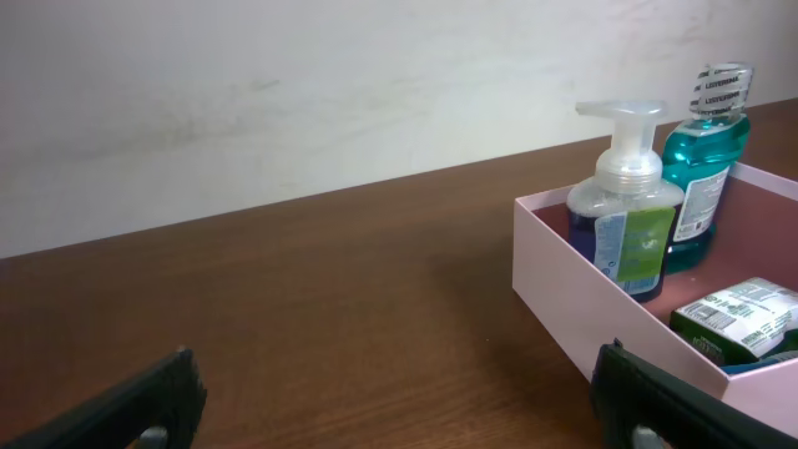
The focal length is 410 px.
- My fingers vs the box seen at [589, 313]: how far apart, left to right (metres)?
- 0.124 metres to the right
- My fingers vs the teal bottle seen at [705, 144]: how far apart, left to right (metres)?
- 0.228 metres to the right
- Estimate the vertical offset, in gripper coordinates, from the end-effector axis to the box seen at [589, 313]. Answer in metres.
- 0.096 metres down
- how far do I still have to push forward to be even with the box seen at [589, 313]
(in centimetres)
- 14.1 centimetres
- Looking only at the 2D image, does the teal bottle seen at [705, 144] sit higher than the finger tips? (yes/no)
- yes
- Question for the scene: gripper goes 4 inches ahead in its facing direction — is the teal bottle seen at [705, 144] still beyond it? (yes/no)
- yes
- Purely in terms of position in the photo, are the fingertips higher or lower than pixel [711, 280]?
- lower
